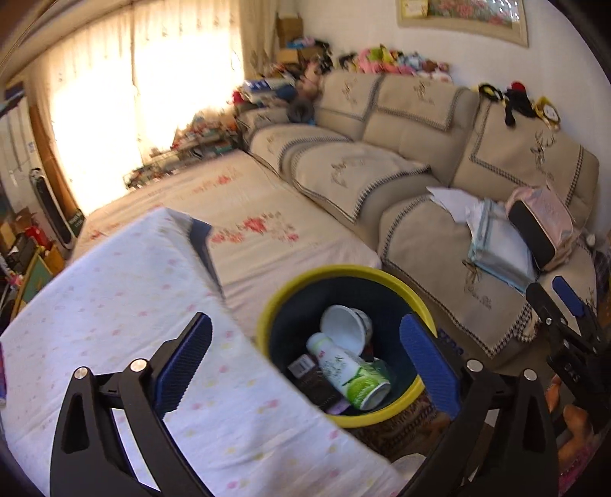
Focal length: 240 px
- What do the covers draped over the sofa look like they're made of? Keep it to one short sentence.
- They look like they're made of fabric.
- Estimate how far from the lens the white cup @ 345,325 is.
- I'd estimate 0.342 m.
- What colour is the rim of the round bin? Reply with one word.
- Yellow
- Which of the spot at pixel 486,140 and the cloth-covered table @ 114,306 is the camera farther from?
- the spot at pixel 486,140
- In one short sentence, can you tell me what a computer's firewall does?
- It monitors network traffic and blocks connections that its rules don't allow.
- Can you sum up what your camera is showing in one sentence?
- A cluttered living room with a covered sofa, flower-patterned cloths and an open bin with a few discarded items in it, seen between two grippers.
